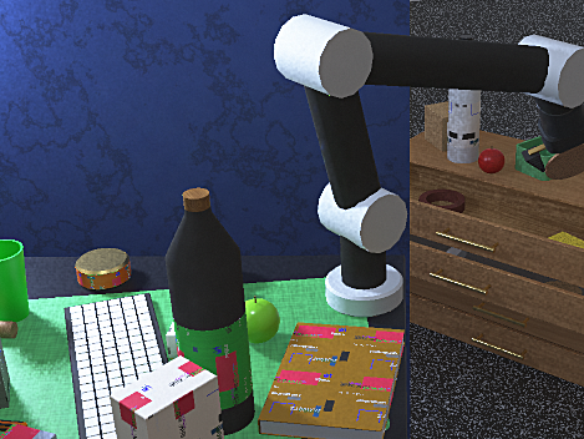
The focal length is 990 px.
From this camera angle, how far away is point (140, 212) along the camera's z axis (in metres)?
1.844

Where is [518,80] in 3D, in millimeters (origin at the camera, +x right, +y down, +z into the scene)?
(323, -198, 1415)

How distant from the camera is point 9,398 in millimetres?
1321

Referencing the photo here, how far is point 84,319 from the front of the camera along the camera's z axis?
57.82 inches

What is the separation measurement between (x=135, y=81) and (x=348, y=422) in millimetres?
791

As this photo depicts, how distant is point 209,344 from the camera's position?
46.03 inches

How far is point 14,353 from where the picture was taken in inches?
56.07

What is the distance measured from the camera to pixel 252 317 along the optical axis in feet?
4.521

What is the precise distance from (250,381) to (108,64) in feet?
2.367

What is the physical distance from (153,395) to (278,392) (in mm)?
258

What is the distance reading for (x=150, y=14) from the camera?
5.493ft

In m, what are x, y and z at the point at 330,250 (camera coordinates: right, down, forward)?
(0.072, 0.057, 1.841)

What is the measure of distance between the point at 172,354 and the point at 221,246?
30.7 cm

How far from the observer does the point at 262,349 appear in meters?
1.395
